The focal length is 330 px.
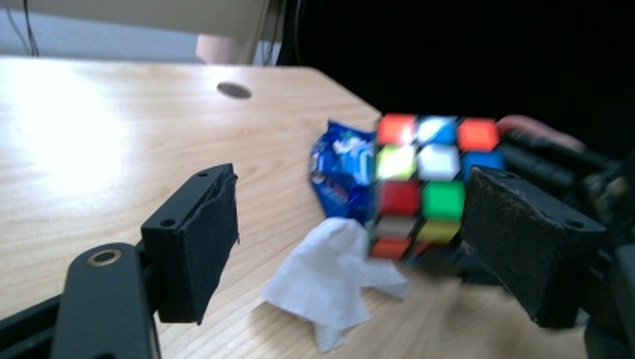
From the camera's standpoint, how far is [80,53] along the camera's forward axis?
1320 millimetres

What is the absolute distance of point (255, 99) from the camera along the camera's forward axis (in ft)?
1.518

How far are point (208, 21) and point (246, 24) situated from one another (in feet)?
0.712

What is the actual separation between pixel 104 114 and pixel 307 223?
0.228 meters

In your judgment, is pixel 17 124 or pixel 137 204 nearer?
pixel 137 204

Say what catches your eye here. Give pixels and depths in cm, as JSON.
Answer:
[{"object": "blue packet", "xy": [340, 169], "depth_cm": 32.6}, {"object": "cube", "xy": [423, 175], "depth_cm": 18.4}]

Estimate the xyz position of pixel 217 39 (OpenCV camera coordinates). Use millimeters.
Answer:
(-543, -766, 1769)

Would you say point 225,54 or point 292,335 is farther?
point 225,54

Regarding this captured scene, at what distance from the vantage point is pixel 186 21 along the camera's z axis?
152.0 centimetres

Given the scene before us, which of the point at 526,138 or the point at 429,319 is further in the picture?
the point at 429,319

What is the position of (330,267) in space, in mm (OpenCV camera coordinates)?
(9, 63, 235)

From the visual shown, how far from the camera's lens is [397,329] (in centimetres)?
23.6

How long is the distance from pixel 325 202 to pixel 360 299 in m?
0.101

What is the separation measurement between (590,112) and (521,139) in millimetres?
626

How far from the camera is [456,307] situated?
10.74 inches

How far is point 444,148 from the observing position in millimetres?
192

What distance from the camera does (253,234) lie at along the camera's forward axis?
0.860 feet

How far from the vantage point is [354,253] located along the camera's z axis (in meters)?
0.246
